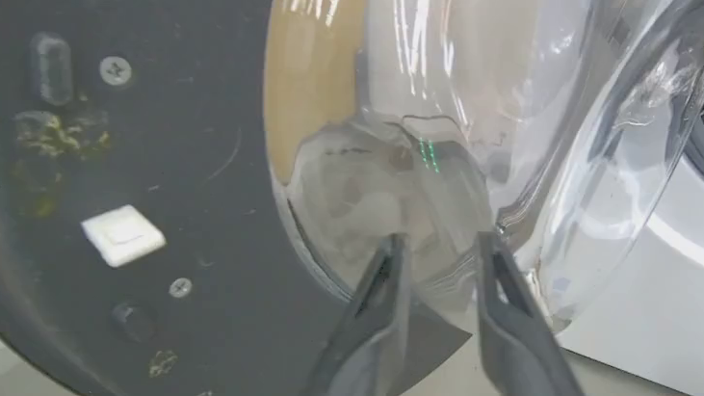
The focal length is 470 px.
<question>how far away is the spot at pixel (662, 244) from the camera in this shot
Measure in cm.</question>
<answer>49 cm</answer>
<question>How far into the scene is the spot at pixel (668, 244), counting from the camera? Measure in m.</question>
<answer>0.48 m</answer>
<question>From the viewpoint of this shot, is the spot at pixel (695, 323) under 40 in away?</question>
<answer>Yes</answer>
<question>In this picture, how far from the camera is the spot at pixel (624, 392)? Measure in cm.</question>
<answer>59 cm</answer>
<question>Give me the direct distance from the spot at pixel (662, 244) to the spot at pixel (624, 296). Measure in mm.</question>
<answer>93 mm</answer>
